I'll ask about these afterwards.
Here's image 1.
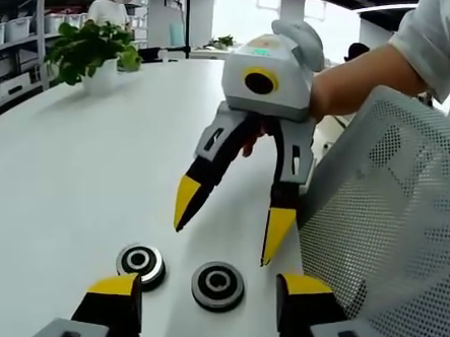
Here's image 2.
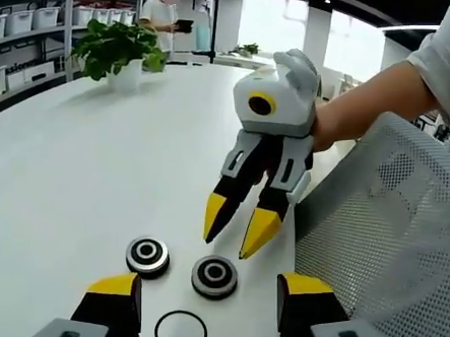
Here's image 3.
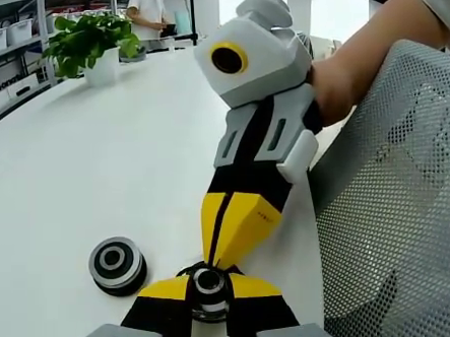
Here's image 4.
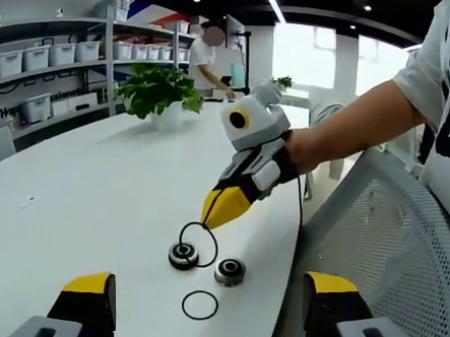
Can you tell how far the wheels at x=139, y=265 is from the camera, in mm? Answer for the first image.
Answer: 155
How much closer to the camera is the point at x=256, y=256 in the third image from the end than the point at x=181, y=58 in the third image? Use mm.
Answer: 720
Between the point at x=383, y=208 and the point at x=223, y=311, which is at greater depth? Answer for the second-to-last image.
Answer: point at x=383, y=208
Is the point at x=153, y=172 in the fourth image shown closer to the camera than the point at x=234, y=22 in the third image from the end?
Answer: Yep.
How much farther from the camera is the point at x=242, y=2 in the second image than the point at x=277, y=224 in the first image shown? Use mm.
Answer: 3918
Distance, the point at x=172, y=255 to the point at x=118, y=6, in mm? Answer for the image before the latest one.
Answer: 4070
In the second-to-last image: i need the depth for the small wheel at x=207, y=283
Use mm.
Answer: 117
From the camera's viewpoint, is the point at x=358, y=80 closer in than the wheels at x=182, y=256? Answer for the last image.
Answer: Nope.
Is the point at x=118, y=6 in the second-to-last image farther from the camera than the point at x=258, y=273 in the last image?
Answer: Yep.
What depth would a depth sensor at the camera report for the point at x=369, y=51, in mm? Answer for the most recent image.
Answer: 3880
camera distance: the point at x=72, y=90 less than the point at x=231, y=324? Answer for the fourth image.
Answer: Nope.
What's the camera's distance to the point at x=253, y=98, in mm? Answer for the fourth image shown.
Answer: 251
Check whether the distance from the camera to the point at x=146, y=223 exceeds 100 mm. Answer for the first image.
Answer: Yep.
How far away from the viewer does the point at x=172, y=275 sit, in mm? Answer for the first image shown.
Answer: 171
